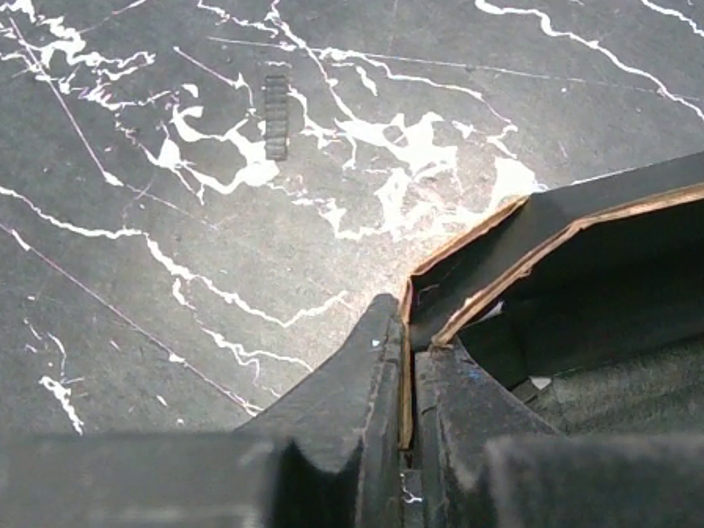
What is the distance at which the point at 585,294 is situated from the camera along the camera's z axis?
0.19 m

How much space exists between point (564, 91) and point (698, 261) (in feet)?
0.23

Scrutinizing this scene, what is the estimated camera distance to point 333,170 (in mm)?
220

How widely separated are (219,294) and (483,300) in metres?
0.12

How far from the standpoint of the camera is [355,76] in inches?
8.96

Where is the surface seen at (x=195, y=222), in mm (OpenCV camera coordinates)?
(-49, -13, 221)

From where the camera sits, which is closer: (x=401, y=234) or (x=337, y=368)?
(x=337, y=368)

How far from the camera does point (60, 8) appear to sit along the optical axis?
9.67 inches

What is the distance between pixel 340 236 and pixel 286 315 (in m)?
0.03

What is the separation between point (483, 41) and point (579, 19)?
35mm

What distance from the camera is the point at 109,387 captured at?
0.21 meters

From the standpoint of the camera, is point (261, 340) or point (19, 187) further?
point (19, 187)

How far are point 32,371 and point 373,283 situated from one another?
10.5cm

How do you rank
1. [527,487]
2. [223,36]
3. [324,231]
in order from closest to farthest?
[527,487] → [324,231] → [223,36]

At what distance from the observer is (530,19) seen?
0.23 meters

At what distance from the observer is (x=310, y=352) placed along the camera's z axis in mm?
207

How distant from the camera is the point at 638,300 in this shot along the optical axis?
0.19 metres

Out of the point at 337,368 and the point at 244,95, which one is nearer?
the point at 337,368

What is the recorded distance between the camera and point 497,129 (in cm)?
21.8

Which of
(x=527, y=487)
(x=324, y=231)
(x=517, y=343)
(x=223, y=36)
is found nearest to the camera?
(x=527, y=487)

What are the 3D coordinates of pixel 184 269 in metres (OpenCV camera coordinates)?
(-0.051, 0.001, 0.217)

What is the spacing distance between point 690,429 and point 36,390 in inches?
7.59

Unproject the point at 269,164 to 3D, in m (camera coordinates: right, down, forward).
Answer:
(-0.026, -0.032, 0.223)
